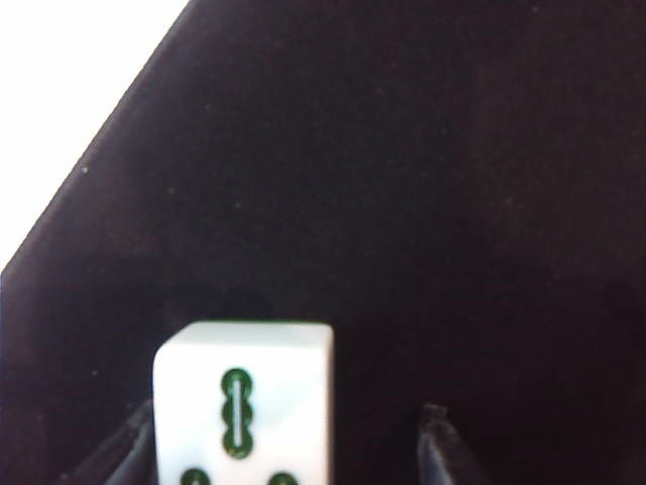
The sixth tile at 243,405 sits 1.3 cm from the gripper's fingertips.
